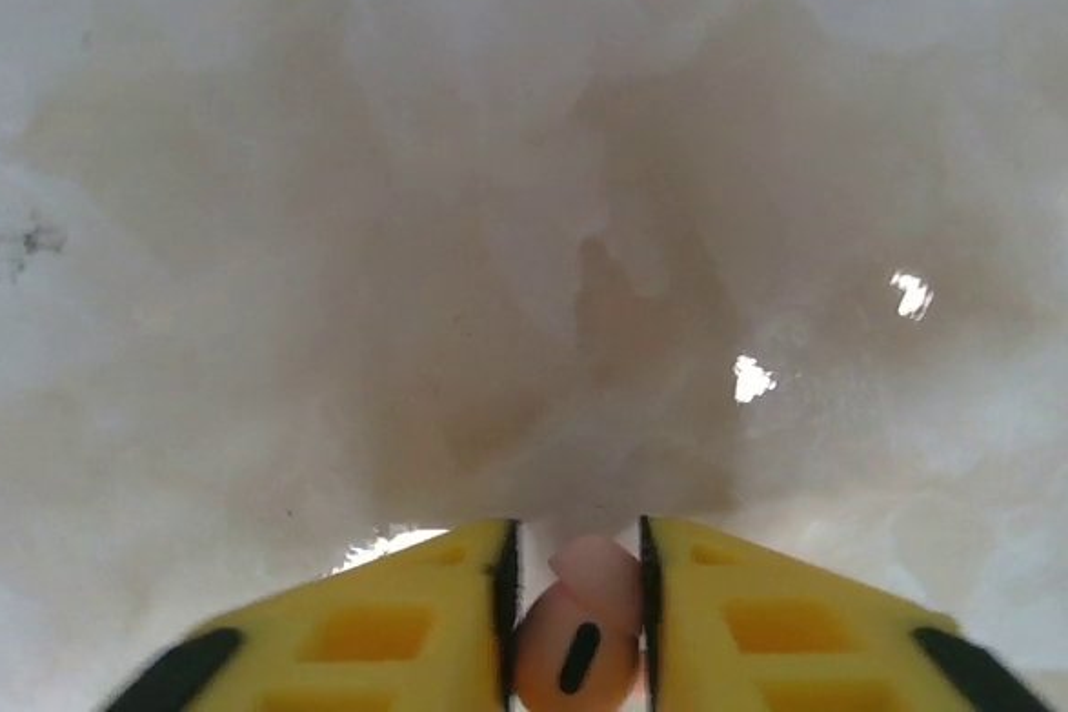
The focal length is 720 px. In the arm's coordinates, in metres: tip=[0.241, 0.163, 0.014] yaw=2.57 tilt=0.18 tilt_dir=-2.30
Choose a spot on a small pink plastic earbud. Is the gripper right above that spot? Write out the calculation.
Small pink plastic earbud: at (581, 649)
Where the gripper would land: (582, 553)
Offset right in the picture: about -0.001 m
Offset up in the picture: about -0.006 m
Picture right, in the arm's axes = (cos(yaw), sin(yaw)) = (cos(2.57), sin(2.57)) = (-0.841, 0.541)
Picture up, in the arm's axes = (-sin(yaw), cos(yaw)) = (-0.541, -0.841)
Move = offset right * picture right + offset up * picture up = -0.001 * (-0.841, 0.541) + (-0.006) * (-0.541, -0.841) = (0.004, 0.005) m
New position = tip + move = (0.241, 0.163) + (0.004, 0.005) = (0.245, 0.168) m
Distance to move = sqrt(0.004^2 + 0.005^2) = 0.006 m
Lined up (within 0.02 m)? 0.006 < 0.02, so yes
